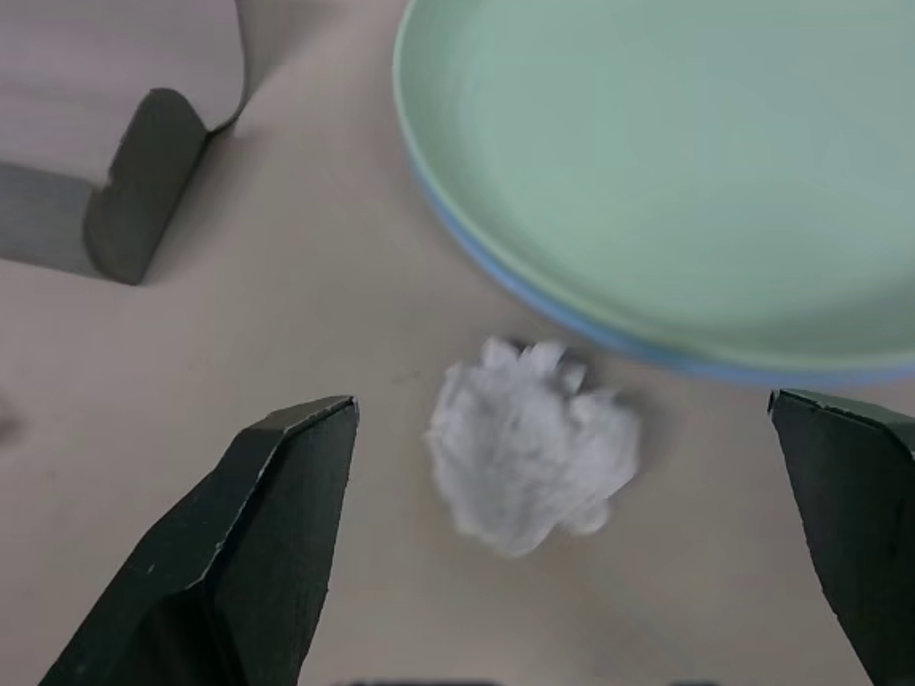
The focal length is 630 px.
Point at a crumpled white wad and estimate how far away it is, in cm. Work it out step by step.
Pixel: (529, 462)
Edges: (438, 394), (613, 499)
Size in the image = √((613 - 438)² + (499 - 394)²) = 204 px
Real size ≈ 4.9 cm
Distance from the camera = focal length · real size / size in the image = 630 · 4.9 / 204 = 15.1 cm
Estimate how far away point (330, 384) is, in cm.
16.4
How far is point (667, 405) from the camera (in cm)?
15.5
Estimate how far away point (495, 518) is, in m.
0.142
